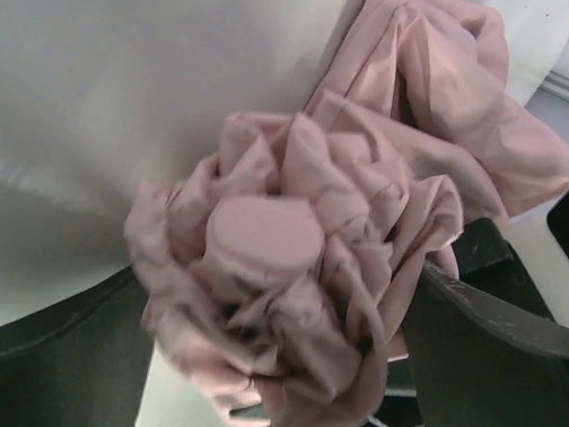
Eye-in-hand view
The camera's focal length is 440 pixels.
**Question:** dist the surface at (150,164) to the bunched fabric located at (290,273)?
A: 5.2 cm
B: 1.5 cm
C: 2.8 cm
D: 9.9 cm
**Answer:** A

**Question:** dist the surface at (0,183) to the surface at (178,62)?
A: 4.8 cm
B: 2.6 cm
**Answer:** A

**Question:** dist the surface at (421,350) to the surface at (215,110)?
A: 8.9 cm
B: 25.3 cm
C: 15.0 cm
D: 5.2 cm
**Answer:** A

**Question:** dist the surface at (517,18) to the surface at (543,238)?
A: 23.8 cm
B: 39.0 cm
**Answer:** A

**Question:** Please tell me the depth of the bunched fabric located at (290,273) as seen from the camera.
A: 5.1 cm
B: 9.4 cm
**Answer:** B

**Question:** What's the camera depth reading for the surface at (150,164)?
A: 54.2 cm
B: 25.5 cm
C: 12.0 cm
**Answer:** C

